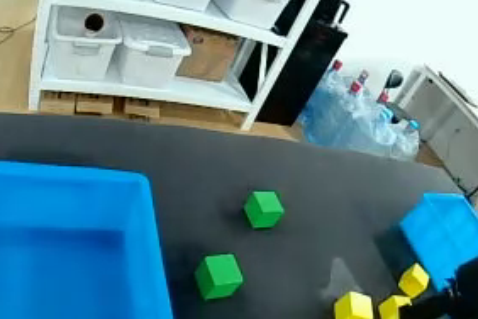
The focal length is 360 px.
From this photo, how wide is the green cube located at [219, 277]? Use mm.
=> roughly 42 mm
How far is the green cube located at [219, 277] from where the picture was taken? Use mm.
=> roughly 312 mm
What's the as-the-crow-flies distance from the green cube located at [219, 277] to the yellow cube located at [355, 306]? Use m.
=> roughly 0.151 m
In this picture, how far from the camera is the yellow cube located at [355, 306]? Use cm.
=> roughly 34.5 cm
